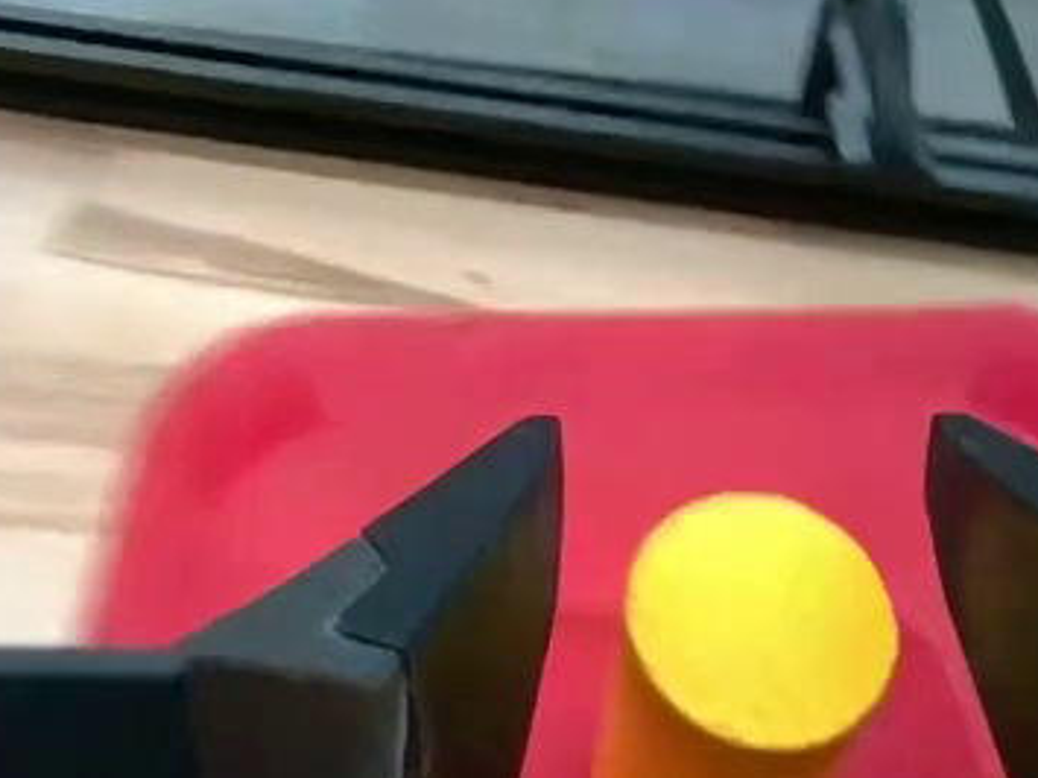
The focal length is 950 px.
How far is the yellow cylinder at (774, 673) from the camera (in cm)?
9.5
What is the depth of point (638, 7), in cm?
202.6
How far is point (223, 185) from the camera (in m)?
0.235
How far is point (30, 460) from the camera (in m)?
0.176
